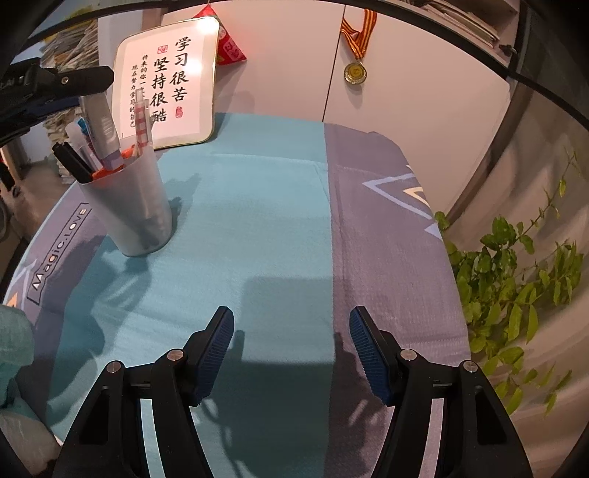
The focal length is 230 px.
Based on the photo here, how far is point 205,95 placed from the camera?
276 mm

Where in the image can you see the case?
(101,125)

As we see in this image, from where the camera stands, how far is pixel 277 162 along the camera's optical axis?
0.978 feet

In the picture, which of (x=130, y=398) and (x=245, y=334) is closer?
(x=130, y=398)

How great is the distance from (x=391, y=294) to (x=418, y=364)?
135mm

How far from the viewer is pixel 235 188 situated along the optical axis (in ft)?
0.842

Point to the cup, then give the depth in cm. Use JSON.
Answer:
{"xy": [129, 206], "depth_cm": 14.4}

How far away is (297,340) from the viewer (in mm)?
161

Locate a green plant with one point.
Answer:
(515, 276)

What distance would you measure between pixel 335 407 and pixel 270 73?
0.682 metres

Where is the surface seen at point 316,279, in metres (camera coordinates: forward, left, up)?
(0.196, -0.021, -0.024)

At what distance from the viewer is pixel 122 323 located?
144 mm

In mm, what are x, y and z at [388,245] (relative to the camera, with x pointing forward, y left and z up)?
(230, -104, 7)

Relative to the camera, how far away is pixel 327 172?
0.297 meters

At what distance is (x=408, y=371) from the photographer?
2.56 inches

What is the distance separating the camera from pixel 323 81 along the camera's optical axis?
470 mm

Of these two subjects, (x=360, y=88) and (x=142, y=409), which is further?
(x=360, y=88)

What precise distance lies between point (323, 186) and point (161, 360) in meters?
0.256

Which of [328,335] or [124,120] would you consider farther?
[124,120]

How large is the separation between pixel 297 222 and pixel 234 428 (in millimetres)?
196
